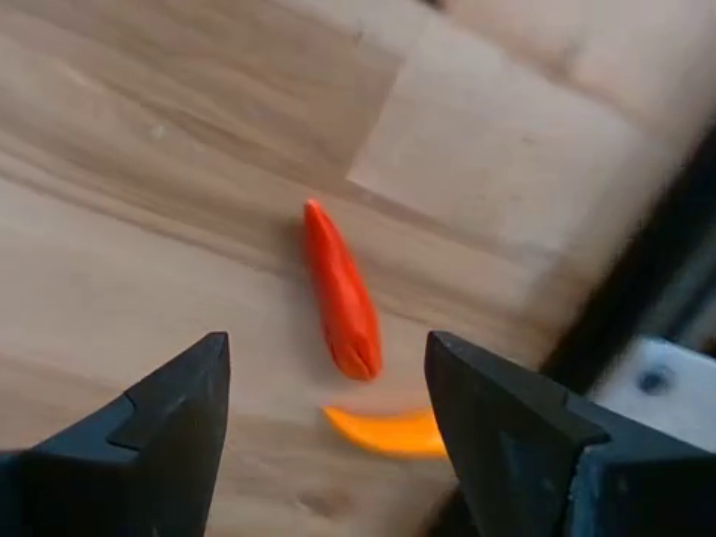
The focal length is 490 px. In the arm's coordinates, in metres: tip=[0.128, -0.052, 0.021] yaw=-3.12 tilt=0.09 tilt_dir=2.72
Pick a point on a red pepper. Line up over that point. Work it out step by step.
Red pepper: pixel (339, 311)
Going straight down, the gripper lands at: (320, 287)
Gap right in the picture ~ 0.006 m
Gap up in the picture ~ -0.008 m
Picture right, in the arm's axes = (cos(yaw), sin(yaw)) = (cos(-3.12), sin(-3.12)) = (-1.000, -0.022)
Picture up, in the arm's axes = (-sin(yaw), cos(yaw)) = (0.022, -1.000)
Move = gap right * picture right + gap up * picture up = 0.006 * (-1.000, -0.022) + (-0.008) * (0.022, -1.000) = (-0.006, 0.008) m
New position = tip + move = (0.128, -0.052) + (-0.006, 0.008) = (0.122, -0.044) m
Length of the move = sqrt((-0.006)**2 + 0.008**2) = 0.010 m
Lined up before moving (within 0.02 m)? 0.010 < 0.02, so yes
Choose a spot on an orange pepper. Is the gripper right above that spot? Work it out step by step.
Orange pepper: pixel (387, 433)
Going straight down, the gripper lands at: (320, 287)
Gap right in the picture ~ 0.025 m
Gap up in the picture ~ -0.056 m
Picture right, in the arm's axes = (cos(yaw), sin(yaw)) = (cos(-3.12), sin(-3.12)) = (-1.000, -0.022)
Picture up, in the arm's axes = (-sin(yaw), cos(yaw)) = (0.022, -1.000)
Move = gap right * picture right + gap up * picture up = 0.025 * (-1.000, -0.022) + (-0.056) * (0.022, -1.000) = (-0.026, 0.055) m
New position = tip + move = (0.128, -0.052) + (-0.026, 0.055) = (0.102, 0.003) m
Length of the move = sqrt((-0.026)**2 + 0.055**2) = 0.061 m
Lined up (within 0.02 m)? 0.061 >= 0.02, so no
